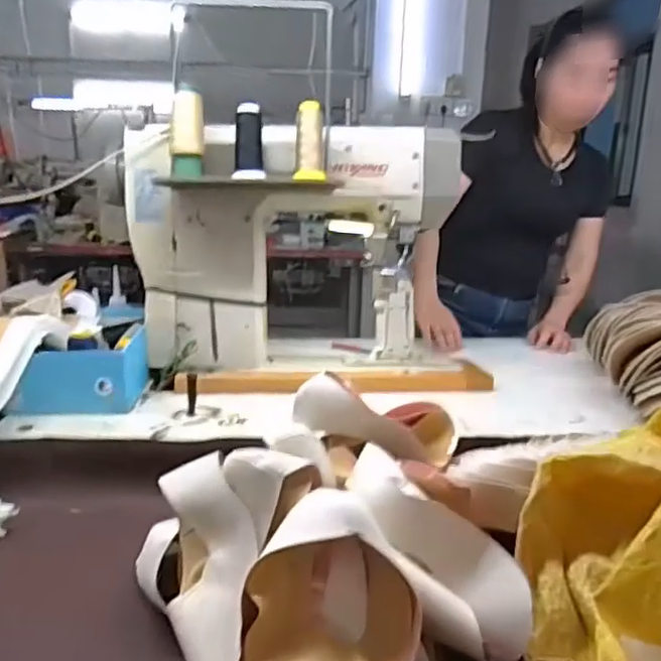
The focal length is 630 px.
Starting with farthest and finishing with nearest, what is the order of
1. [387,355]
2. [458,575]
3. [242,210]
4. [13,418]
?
[387,355] > [242,210] > [13,418] > [458,575]

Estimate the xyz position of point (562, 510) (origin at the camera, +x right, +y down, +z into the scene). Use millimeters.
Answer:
(238, 185, 650)

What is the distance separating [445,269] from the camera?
4.973ft

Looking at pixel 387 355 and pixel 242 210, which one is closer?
pixel 242 210

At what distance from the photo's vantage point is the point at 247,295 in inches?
44.30

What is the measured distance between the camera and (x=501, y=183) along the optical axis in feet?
4.88

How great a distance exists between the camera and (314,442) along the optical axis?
77.1cm

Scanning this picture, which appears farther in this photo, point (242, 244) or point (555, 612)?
point (242, 244)

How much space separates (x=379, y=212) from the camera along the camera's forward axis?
1113 mm

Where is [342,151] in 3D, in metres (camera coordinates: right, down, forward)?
(0.020, -0.310, 1.098)

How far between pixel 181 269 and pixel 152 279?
0.179 ft

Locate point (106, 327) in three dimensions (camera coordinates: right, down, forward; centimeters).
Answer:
(-42.2, -0.5, 119.2)

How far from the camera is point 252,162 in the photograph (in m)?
1.02

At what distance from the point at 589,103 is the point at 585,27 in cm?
15.4

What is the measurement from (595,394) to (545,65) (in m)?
0.77

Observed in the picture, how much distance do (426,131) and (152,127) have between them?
1.546 ft

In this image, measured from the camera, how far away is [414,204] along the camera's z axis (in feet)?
3.63

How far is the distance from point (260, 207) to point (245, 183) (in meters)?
0.05

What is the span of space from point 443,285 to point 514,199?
0.26 metres

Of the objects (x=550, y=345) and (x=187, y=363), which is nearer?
(x=187, y=363)

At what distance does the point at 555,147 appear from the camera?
1.45 m

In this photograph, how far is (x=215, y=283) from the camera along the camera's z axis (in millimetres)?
1114

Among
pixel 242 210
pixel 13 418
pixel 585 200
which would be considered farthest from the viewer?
pixel 585 200
